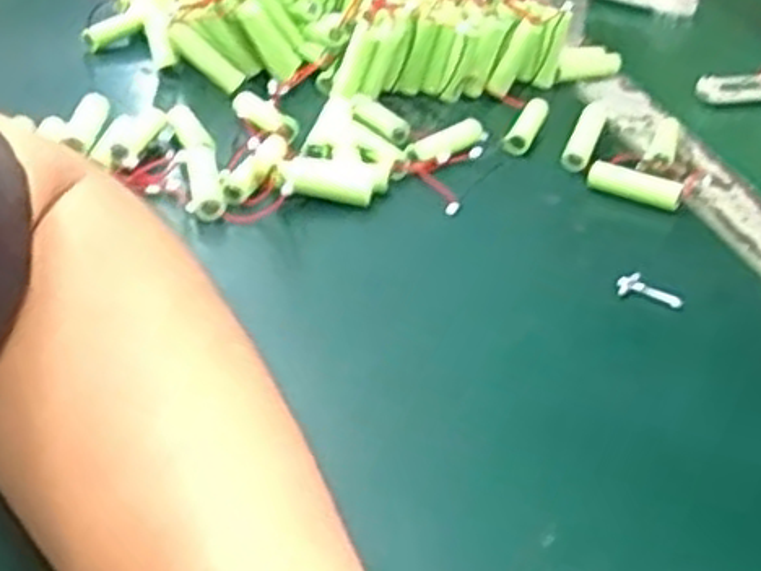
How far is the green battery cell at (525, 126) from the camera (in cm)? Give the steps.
Edge pixels: (545, 99), (509, 154)
True size ≈ 3.8 cm
Apparent size = √((545 - 509)² + (154 - 99)²) = 66 px
Focal length ≈ 980 px
Distance from the camera = focal length × true size / apparent size = 980 × 3.8 / 66 = 56.4 cm
